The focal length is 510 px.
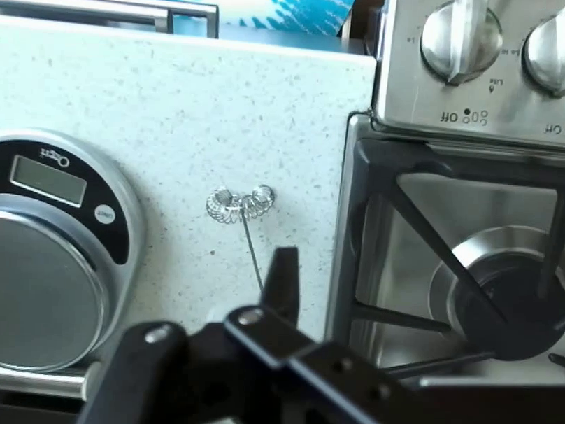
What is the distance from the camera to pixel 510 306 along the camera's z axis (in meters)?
0.38

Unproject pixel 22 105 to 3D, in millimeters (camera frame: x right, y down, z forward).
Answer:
(-188, -78, 398)

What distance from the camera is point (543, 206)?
0.36 m

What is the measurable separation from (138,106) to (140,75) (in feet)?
0.07

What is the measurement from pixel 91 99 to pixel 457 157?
0.27 metres

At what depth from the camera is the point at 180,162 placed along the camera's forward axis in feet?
1.31

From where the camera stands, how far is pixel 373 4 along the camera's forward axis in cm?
85.8

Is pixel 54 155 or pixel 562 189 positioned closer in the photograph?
pixel 562 189

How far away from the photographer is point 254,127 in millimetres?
382

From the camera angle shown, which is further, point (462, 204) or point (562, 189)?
point (462, 204)

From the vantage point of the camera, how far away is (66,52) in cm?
38.0

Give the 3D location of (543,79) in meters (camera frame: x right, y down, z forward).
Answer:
(0.167, -0.085, 0.312)

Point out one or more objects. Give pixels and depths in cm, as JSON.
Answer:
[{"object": "stirrer", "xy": [241, 204], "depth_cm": 38.9}, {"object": "stove plate", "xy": [542, 175], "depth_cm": 32.5}]

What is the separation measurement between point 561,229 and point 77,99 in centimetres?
35.7

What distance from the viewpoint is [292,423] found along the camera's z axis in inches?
3.85

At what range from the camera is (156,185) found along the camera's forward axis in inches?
16.13

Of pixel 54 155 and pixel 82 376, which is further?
pixel 82 376

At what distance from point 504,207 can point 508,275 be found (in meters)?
0.06
